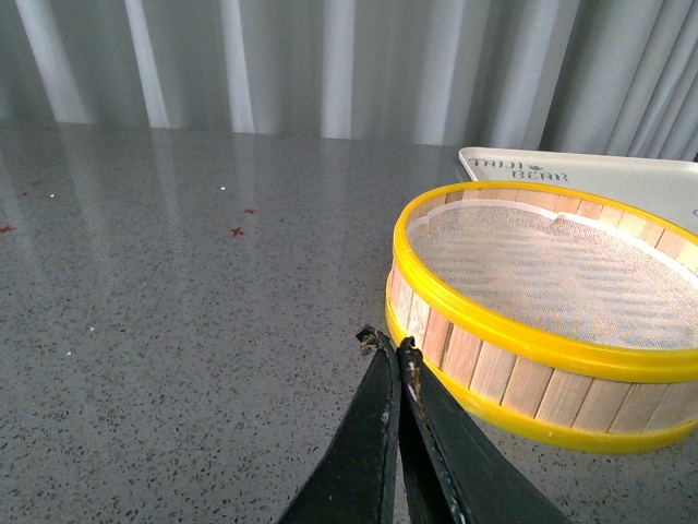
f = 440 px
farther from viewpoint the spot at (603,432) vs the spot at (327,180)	the spot at (327,180)
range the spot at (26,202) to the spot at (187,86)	331 mm
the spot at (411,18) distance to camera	629 mm
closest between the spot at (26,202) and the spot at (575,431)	the spot at (575,431)
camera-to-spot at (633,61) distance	615 mm
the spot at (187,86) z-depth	694 mm
